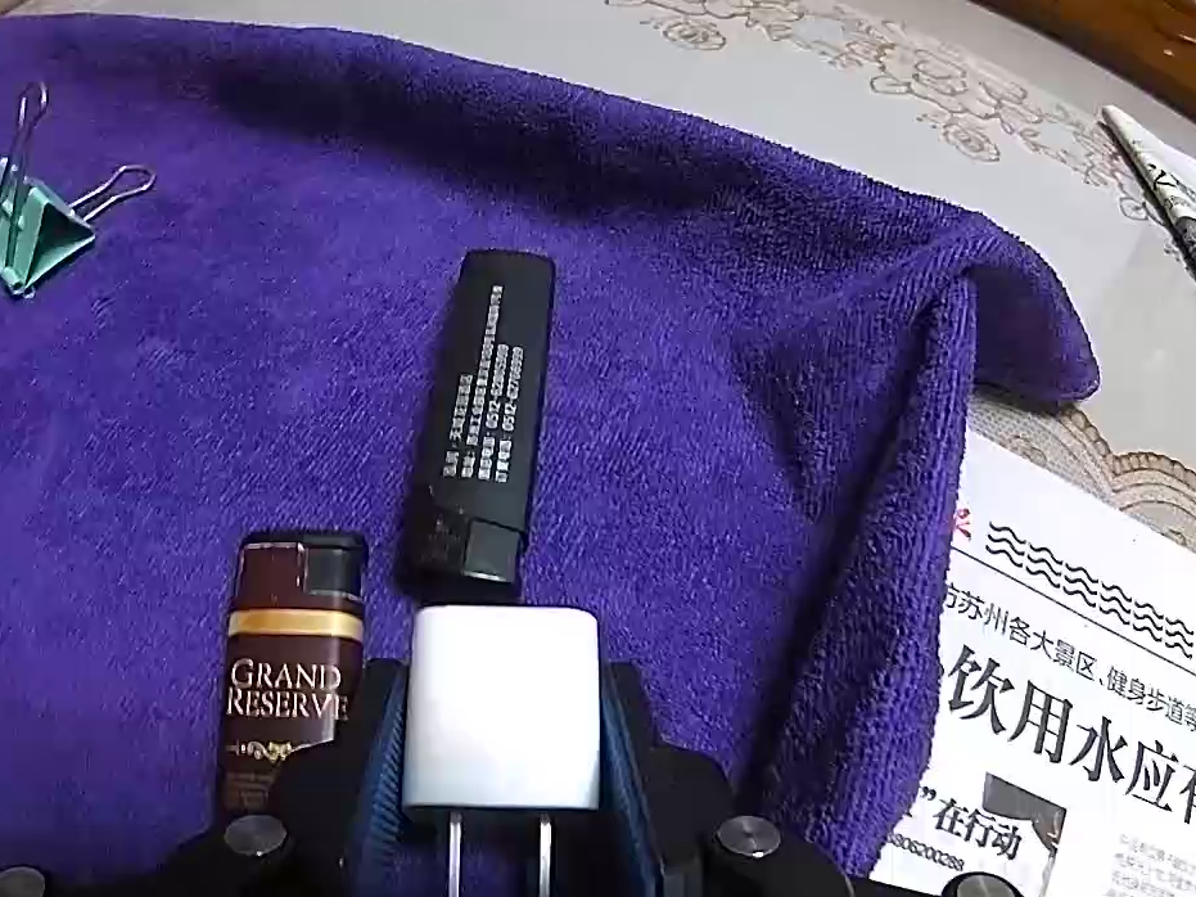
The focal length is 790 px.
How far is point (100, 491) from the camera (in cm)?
14.9
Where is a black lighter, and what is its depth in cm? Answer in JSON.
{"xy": [487, 420], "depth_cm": 14.4}
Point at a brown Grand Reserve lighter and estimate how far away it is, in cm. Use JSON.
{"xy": [294, 665], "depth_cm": 12.1}
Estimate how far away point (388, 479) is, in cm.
15.1
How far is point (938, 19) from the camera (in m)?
1.22
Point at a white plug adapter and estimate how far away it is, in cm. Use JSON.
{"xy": [502, 710], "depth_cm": 10.3}
